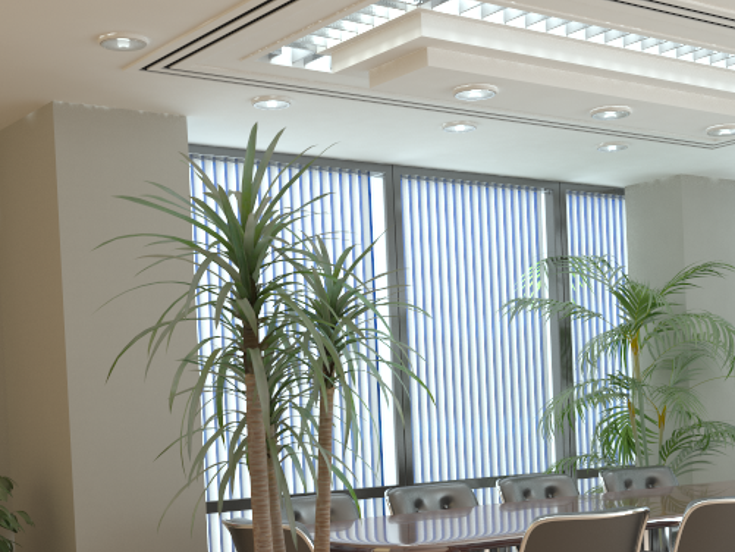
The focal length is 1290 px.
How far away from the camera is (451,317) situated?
9.67m

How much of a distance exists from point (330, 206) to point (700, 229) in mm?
3041

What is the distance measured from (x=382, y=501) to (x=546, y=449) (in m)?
1.66

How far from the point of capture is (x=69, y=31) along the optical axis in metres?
6.01

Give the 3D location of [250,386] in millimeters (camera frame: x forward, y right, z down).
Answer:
(3396, -307, 290)

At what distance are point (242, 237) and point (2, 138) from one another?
4839 millimetres

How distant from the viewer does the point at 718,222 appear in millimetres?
10301

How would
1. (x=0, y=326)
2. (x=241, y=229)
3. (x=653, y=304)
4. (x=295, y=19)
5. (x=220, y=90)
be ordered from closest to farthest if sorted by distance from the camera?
(x=241, y=229)
(x=295, y=19)
(x=220, y=90)
(x=0, y=326)
(x=653, y=304)

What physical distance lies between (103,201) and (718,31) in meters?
3.37

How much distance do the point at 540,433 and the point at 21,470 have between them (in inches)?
163

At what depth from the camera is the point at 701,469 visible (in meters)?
9.92

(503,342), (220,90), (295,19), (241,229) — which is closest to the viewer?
(241,229)

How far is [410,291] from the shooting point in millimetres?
9416

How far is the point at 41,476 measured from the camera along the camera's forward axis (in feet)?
24.2

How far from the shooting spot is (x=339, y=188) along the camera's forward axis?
30.3 ft

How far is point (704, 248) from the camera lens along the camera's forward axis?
10180 millimetres

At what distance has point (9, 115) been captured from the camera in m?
7.51

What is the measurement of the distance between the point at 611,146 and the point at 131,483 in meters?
3.93

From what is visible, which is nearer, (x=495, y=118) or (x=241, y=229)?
(x=241, y=229)

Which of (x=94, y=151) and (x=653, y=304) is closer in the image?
(x=94, y=151)

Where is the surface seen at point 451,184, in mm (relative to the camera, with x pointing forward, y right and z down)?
(9762, 625, -670)

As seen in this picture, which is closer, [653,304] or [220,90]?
[220,90]

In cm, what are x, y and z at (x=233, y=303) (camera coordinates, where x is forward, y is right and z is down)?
(351, -36, 8)
